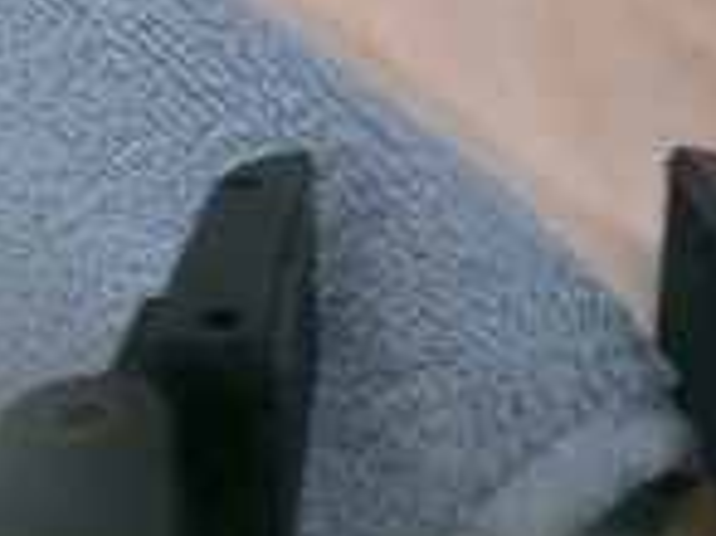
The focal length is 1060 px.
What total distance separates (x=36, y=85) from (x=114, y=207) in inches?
1.00

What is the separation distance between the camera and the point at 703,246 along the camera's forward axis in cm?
8.4

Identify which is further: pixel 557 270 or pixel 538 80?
pixel 538 80

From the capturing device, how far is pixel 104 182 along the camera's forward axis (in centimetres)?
12.1

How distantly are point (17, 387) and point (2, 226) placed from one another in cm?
2.3

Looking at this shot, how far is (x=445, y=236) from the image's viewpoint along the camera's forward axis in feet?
0.33

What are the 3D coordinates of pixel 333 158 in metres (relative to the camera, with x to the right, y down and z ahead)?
(-0.002, -0.012, 0.112)

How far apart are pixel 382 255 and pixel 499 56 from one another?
0.04 m

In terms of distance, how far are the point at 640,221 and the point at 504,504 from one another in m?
0.04

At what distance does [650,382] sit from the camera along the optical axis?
0.09 m

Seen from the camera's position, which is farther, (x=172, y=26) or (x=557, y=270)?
(x=172, y=26)

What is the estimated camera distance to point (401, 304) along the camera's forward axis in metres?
0.10

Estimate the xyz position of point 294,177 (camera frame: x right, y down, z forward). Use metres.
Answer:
(-0.006, -0.008, 0.096)

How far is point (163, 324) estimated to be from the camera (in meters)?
0.07

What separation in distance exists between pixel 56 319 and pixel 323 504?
3.6cm

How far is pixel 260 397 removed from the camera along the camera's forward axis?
73 mm

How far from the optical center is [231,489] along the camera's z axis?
0.08m

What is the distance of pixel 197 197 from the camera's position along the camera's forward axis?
11.5 cm

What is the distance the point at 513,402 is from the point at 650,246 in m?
0.03

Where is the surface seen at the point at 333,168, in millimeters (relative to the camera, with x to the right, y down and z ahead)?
(-2, -11, 111)
